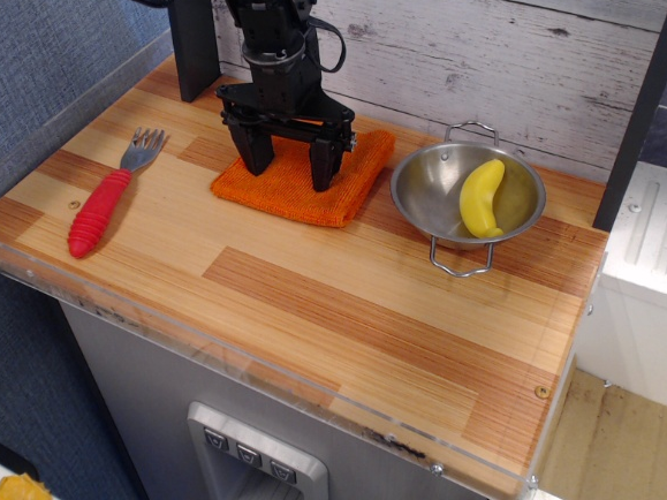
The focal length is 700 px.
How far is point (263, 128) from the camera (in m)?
0.494
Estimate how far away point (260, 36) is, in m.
0.427
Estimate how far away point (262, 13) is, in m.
0.415
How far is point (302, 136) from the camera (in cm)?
48.2
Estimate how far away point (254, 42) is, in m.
0.431
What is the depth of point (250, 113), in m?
0.498
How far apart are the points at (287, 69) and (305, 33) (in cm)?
3.0
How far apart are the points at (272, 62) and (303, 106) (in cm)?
4.6
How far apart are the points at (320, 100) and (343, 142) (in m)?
0.032
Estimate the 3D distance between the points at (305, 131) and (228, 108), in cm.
6.3
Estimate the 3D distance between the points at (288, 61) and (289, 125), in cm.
6.0
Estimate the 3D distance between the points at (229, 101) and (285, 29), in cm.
9.0
